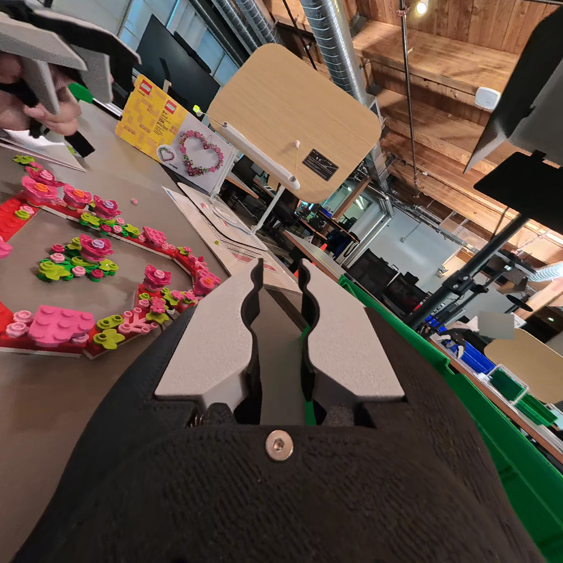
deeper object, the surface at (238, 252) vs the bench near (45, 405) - The surface at (238, 252).
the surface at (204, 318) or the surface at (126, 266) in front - The surface at (204, 318).
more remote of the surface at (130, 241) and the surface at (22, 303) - The surface at (130, 241).
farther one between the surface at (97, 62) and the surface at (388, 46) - The surface at (388, 46).
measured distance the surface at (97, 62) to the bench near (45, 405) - 30 cm.
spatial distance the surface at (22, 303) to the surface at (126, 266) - 8 cm.
